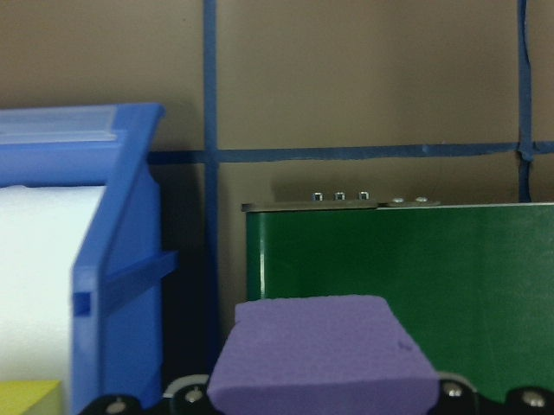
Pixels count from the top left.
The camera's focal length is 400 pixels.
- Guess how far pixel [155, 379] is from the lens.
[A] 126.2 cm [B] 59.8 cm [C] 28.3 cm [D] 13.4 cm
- C
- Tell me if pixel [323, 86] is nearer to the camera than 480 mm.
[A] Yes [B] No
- A
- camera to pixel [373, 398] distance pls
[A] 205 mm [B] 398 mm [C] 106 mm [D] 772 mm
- C
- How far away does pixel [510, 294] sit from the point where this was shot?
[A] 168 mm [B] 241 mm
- B
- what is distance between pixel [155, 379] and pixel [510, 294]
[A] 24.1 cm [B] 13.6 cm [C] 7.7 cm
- A
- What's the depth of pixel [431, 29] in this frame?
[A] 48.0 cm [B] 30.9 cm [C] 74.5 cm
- B
